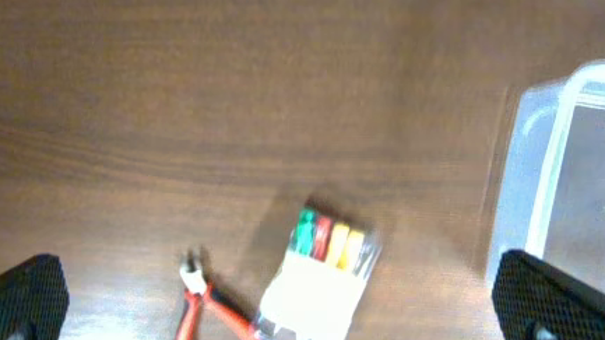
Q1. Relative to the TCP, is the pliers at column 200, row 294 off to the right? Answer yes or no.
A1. no

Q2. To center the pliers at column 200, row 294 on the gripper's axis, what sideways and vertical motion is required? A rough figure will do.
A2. 7 cm to the left; 23 cm down

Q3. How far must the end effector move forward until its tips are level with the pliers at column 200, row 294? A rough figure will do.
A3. 21 cm

